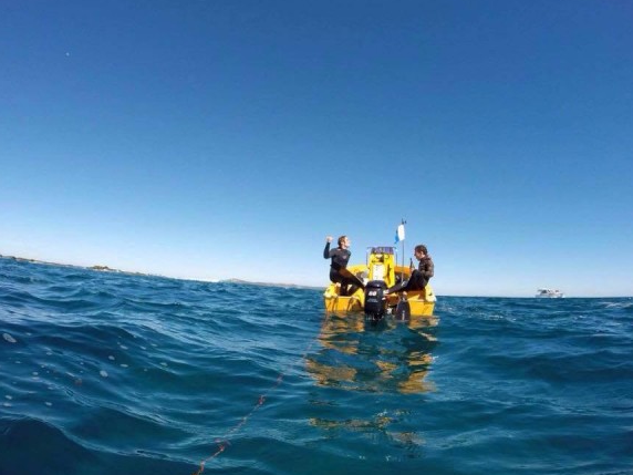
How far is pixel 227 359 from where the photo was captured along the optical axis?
773cm

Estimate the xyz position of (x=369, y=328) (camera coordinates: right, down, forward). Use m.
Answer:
(1.55, 2.69, 11.41)

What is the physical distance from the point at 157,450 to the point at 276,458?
1.22m

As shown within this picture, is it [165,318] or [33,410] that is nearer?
[33,410]

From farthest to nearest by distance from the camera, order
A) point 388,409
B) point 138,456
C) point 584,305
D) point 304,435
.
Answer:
point 584,305
point 388,409
point 304,435
point 138,456

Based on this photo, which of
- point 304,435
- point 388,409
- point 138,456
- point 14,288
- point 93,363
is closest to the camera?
point 138,456

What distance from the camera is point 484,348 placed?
9443 mm

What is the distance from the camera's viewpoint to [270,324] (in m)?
12.8

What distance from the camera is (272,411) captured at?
17.2 feet

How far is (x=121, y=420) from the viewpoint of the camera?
14.6 ft

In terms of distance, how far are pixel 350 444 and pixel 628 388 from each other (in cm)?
526

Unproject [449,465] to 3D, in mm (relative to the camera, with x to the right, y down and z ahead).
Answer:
(1354, 2323, 3935)

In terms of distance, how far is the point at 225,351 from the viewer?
8.40 meters

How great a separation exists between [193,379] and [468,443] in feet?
14.0

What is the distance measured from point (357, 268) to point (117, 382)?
12.3 m

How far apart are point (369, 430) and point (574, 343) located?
794 centimetres

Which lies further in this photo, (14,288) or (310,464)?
(14,288)

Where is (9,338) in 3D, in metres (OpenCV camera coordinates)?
(-5.30, 1.75, 6.63)

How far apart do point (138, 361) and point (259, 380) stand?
2213 millimetres

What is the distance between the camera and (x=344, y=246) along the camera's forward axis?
13.7m

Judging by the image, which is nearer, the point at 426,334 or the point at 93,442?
the point at 93,442

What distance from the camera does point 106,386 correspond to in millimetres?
5467

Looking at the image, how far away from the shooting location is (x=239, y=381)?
21.2ft
